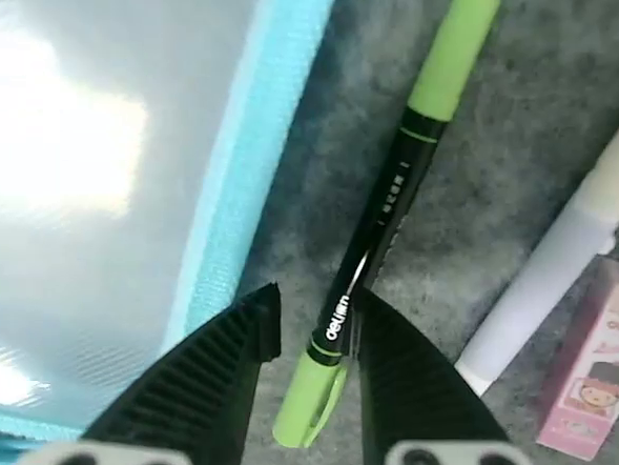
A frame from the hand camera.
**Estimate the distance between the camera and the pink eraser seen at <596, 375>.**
around 0.124 m

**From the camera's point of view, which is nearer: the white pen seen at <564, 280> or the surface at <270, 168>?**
the surface at <270, 168>

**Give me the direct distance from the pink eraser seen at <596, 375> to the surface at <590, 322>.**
around 0.015 m

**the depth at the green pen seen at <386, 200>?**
around 0.115 m

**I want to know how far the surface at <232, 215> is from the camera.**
around 0.100 m

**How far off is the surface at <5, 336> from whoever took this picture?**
around 0.150 m

